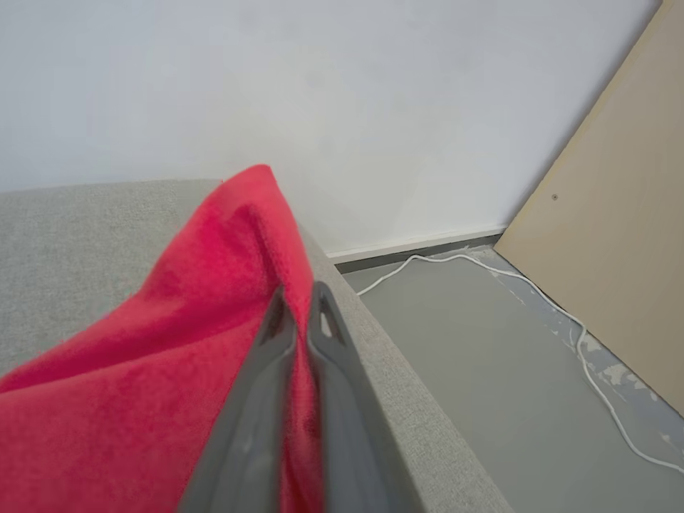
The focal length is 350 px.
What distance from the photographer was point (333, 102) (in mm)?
512

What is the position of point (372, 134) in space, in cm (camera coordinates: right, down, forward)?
(5.1, -20.5, 58.9)

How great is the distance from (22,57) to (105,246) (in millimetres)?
251

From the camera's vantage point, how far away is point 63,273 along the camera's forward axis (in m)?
0.19

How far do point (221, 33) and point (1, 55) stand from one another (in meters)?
0.21

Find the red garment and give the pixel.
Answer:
[143, 371]

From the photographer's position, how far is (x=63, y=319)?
6.65 inches

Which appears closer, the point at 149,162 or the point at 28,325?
the point at 28,325

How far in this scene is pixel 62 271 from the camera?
190mm

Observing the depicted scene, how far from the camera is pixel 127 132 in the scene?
1.288ft

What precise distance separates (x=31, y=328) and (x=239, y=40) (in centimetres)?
37.2

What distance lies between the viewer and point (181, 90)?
395mm

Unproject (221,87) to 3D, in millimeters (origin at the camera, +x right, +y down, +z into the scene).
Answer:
(-149, -208, 416)

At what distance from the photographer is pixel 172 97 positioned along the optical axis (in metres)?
0.39

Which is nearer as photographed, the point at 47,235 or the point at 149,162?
the point at 47,235

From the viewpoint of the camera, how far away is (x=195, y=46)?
373mm

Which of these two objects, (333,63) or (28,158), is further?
(333,63)

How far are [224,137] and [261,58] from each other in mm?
110

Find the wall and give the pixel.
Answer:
(143, 85)
